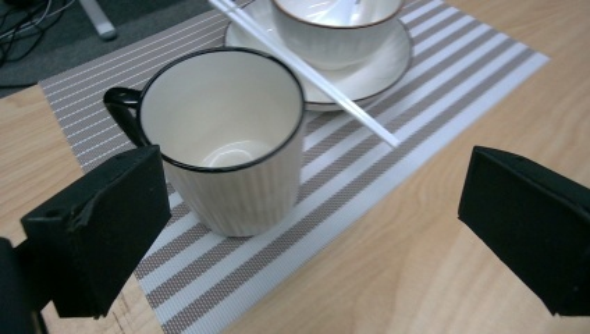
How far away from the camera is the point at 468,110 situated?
286mm

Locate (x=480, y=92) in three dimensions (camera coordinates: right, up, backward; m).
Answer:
(0.185, 0.075, -0.299)

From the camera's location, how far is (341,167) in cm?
25.1

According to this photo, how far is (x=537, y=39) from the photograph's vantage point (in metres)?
0.345

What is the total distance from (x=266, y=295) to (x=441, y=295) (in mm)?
117

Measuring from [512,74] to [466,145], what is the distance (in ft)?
0.394

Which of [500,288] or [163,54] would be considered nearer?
[500,288]

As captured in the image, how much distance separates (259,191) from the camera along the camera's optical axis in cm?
15.9

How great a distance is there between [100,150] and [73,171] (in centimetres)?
2.7

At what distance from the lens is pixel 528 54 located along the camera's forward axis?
1.085ft

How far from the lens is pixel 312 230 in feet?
0.732

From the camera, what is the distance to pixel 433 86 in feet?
0.993

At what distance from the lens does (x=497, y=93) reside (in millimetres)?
298

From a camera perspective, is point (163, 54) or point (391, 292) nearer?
point (391, 292)

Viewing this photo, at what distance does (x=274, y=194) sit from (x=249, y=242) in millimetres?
64

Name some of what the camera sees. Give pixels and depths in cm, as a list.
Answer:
- striped placemat [445,77]: 31.0 cm
- white ribbed mug [230,173]: 13.7 cm
- white bowl [334,27]: 22.9 cm
- plate [376,68]: 30.0 cm

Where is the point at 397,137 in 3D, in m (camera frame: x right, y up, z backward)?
(0.091, 0.027, -0.268)

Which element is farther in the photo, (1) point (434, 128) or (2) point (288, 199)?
(1) point (434, 128)
